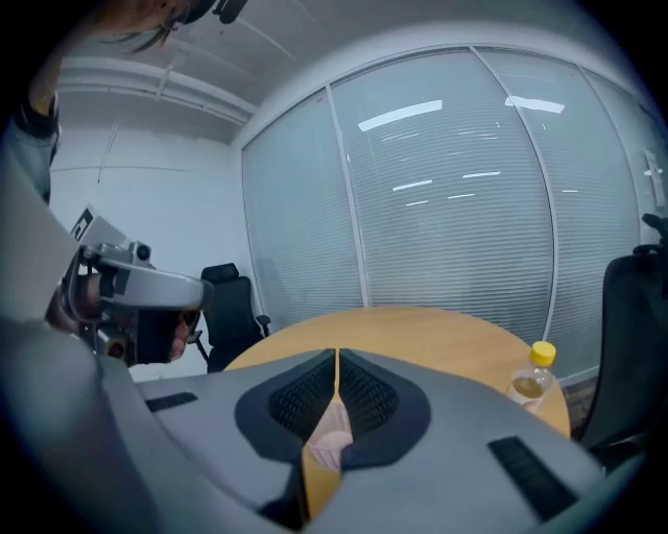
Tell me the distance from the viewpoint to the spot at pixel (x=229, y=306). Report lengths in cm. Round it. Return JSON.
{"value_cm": 125}

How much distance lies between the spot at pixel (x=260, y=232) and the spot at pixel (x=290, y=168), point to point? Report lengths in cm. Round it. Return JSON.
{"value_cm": 61}

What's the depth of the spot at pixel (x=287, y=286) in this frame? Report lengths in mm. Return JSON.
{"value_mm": 1261}

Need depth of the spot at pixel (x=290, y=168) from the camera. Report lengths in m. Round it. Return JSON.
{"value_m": 1.06}

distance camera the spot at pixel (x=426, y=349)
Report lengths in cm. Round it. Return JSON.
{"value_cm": 43}

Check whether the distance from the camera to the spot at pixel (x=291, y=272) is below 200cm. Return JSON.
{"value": true}

